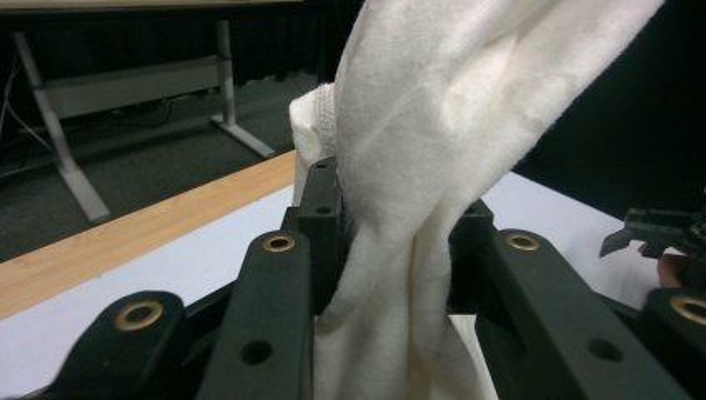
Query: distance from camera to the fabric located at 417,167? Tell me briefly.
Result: From the lens, the fabric located at 417,167 is about 2.9 in away.
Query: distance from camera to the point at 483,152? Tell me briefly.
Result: From the lens, the point at 483,152 is about 3.0 in away.
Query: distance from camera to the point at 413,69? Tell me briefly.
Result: From the lens, the point at 413,69 is about 2.8 in away.
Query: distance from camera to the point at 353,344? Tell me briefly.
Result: From the lens, the point at 353,344 is about 3.4 in away.
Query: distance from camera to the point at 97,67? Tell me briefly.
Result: From the lens, the point at 97,67 is about 68.4 in away.
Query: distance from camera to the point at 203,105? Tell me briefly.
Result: From the lens, the point at 203,105 is about 91.3 in away.
